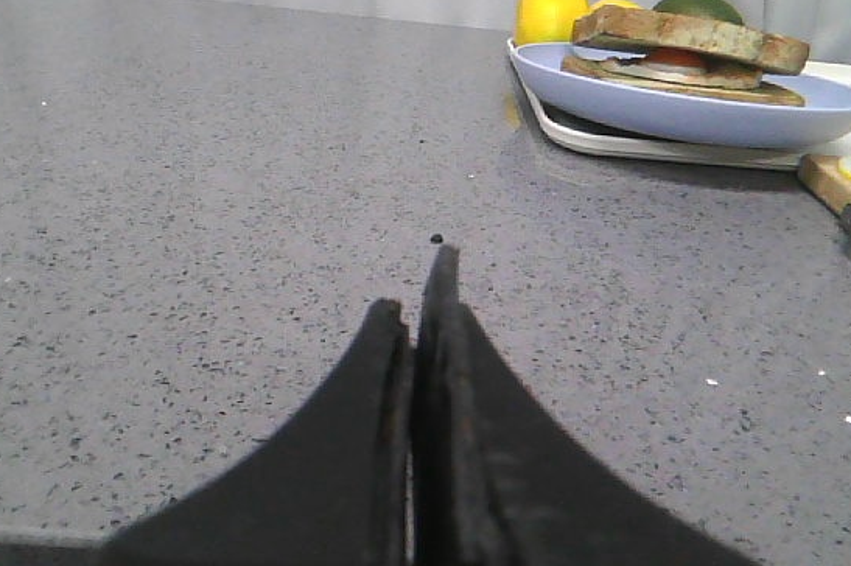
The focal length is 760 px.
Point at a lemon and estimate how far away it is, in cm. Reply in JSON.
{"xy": [551, 8], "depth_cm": 62.3}
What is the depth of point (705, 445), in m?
0.236
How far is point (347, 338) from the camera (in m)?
0.268
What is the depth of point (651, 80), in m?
0.485
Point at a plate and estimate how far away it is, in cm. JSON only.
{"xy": [675, 109], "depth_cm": 40.8}
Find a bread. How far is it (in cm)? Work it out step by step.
Pixel: (691, 34)
Opposite edges: (575, 22), (807, 54)
Size in the image = sqrt((807 - 575)^2 + (54 - 22)^2) = 234 px
True size ≈ 14.5 cm
Distance = focal length * true size / size in the image = 760 * 14.5 / 234 = 47.1 cm
